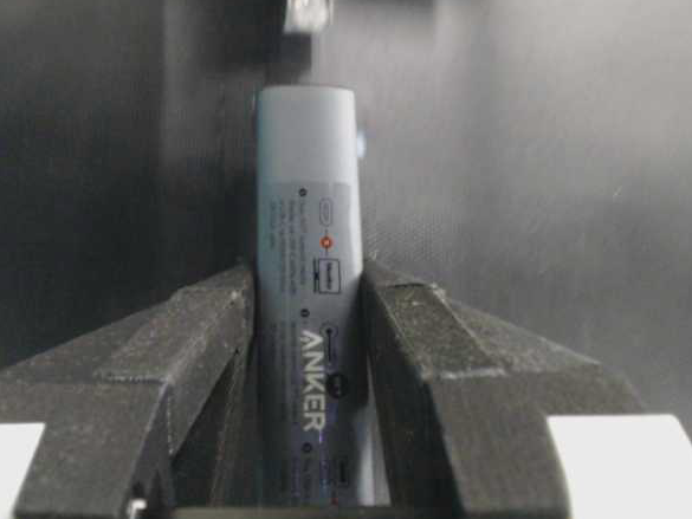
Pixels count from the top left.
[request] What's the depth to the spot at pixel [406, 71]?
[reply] Around 18.4 cm.
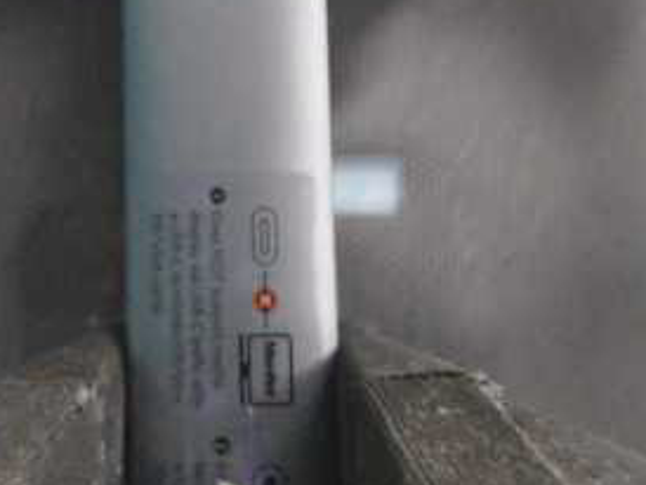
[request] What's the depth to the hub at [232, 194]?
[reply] Around 14.5 cm.
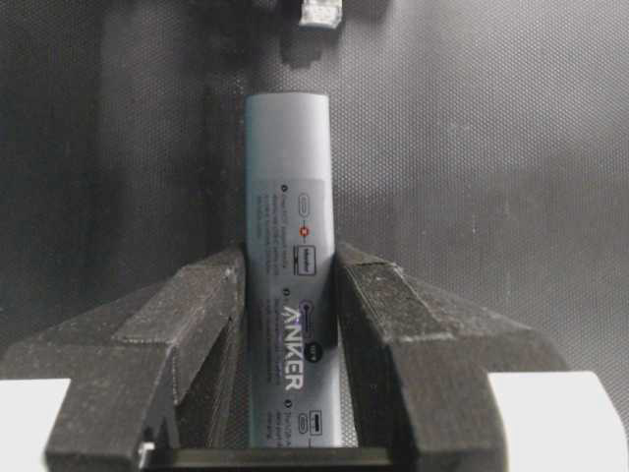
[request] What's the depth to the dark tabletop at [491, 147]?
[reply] Around 18.2 cm.
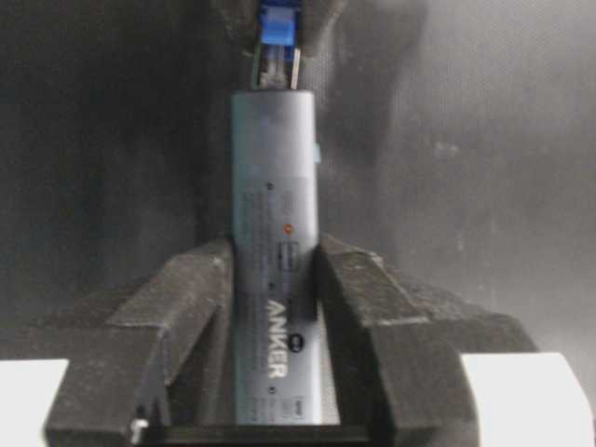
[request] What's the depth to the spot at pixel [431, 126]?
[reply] Around 16.9 cm.
